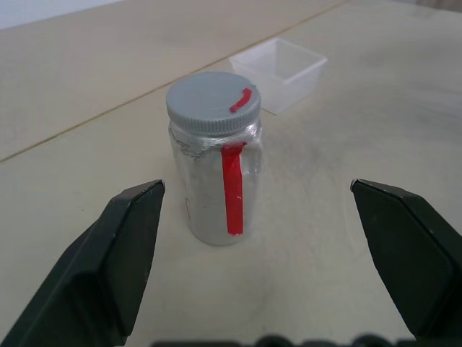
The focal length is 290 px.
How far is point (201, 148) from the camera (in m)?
0.13
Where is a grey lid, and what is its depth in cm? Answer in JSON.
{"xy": [201, 99], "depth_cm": 13.4}
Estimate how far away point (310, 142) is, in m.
0.27
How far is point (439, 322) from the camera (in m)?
0.06
